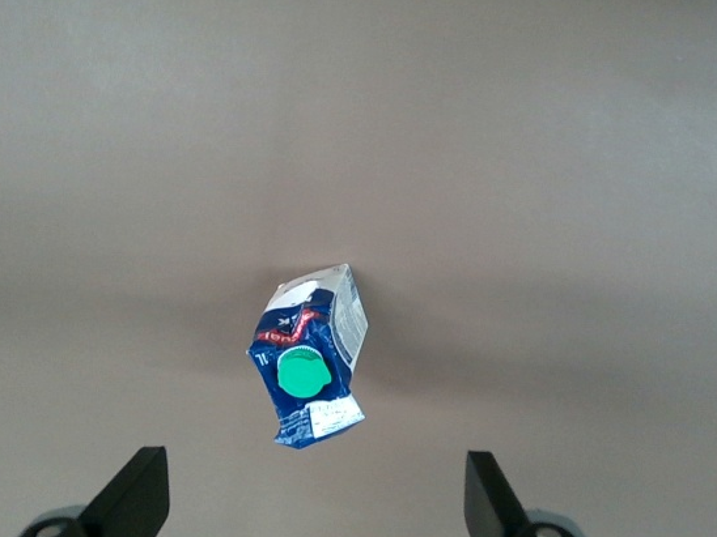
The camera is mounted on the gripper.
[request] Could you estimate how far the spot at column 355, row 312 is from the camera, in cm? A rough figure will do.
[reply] About 48 cm.
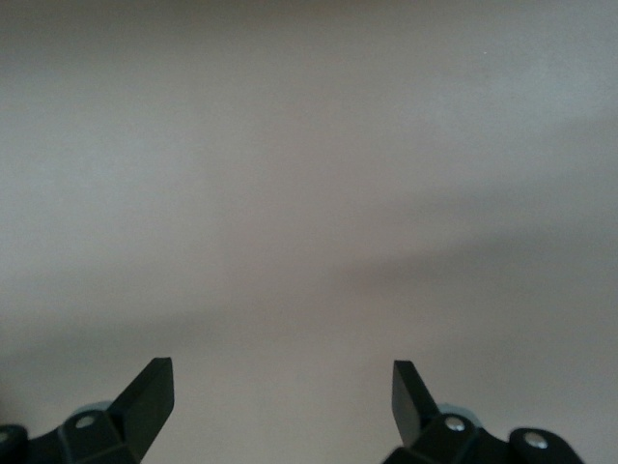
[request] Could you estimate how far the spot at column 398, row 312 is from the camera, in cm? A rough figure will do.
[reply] About 49 cm.
